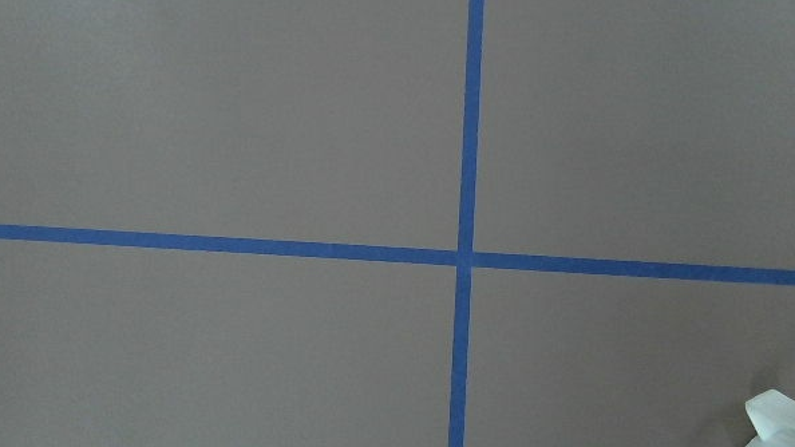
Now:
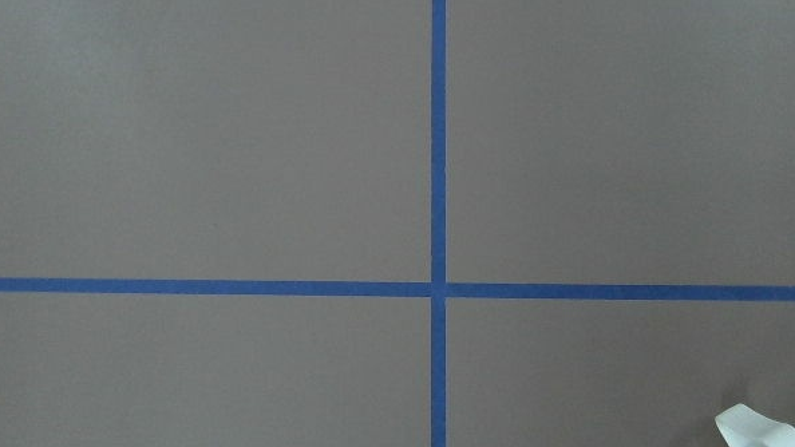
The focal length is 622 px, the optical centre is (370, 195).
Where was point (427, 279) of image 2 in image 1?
[454, 247]
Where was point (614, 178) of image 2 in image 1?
[655, 152]
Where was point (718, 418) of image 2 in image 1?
[748, 403]
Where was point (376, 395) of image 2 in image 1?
[395, 364]
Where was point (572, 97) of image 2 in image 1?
[615, 63]
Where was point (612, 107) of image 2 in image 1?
[657, 77]
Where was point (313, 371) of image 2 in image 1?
[330, 336]
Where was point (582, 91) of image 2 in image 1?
[627, 58]
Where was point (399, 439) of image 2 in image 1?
[416, 410]
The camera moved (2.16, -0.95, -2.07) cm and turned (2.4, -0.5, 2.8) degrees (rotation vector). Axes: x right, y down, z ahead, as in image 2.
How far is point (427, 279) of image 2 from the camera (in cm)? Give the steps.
In image 1: (454, 247)
Lens distortion: small
Without the rotation = (454, 247) rotated by (-2.4, 0.5, -2.8) degrees = (463, 269)
Disparity in x = 463 - 427 = 36 px
Pixels from centre = 463 - 370 = 93 px
Depth = (focal length * move right - pixels from centre * move ahead) / disparity = (622 * 2.16 - 93 * (-2.07)) / 36 = (1343.52 - (-192.51)) / 36 = 1536.03 / 36 = 42.7 cm
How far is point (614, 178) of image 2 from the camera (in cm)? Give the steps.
In image 1: (655, 152)
Lens distortion: small
Without the rotation = (655, 152) rotated by (-2.4, 0.5, -2.8) degrees = (659, 164)
Disparity in x = 659 - 614 = 45 px
Pixels from centre = 659 - 370 = 289 px
Depth = (focal length * move right - pixels from centre * move ahead) / disparity = (622 * 2.16 - 289 * (-2.07)) / 45 = (1343.52 - (-598.23)) / 45 = 1941.75 / 45 = 43.1 cm
